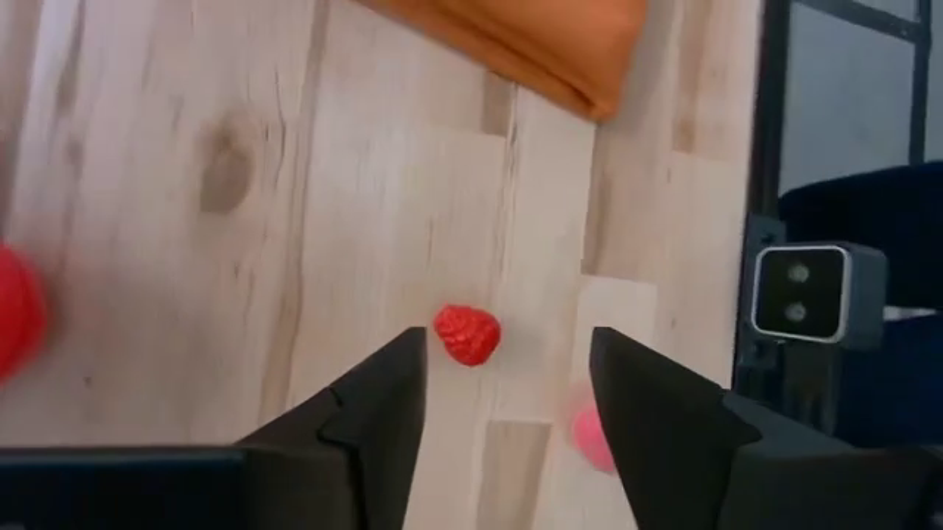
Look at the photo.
The side of the gripper that the small red raspberry is on is the left.
